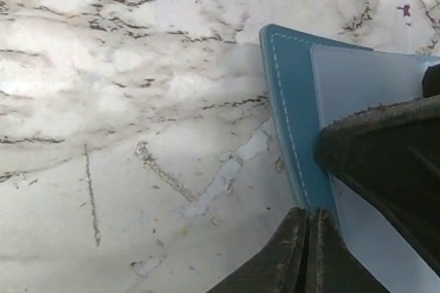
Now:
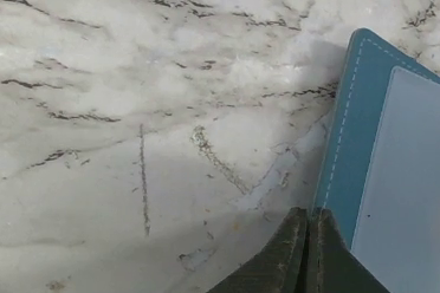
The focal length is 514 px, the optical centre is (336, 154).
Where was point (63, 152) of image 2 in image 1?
[11, 174]
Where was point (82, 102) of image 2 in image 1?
[26, 126]
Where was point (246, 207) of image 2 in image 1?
[194, 214]
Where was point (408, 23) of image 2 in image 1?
[344, 28]
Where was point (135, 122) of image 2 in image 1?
[79, 141]
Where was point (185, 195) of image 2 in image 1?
[132, 206]
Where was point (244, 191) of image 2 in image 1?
[190, 199]
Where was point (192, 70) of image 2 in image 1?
[131, 89]
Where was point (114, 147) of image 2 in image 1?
[60, 166]
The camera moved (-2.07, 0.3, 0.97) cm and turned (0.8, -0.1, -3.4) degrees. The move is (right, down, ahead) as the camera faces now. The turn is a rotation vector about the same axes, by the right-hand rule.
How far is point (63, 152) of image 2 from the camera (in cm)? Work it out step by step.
Match in image 1: (11, 174)
Lens distortion: small
Corrected for the turn = (11, 174) rotated by (-0.8, 0.1, 3.4) degrees = (11, 162)
Disparity in x = 11 - 63 = -52 px
Pixels from centre = 11 - 336 = -325 px
Depth = (focal length × move right - pixels from centre × move ahead) / disparity = (514 × (-2.07) - (-325) × 0.97) / (-52) = (-1063.98 - (-315.25)) / (-52) = -748.73 / (-52) = 14.4 cm
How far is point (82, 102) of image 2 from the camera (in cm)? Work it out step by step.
Match in image 1: (26, 126)
Lens distortion: small
Corrected for the turn = (26, 126) rotated by (-0.8, 0.1, 3.4) degrees = (29, 115)
Disparity in x = 29 - 82 = -53 px
Pixels from centre = 29 - 336 = -307 px
Depth = (focal length × move right - pixels from centre × move ahead) / disparity = (514 × (-2.07) - (-307) × 0.97) / (-53) = (-1063.98 - (-297.79)) / (-53) = -766.19 / (-53) = 14.5 cm
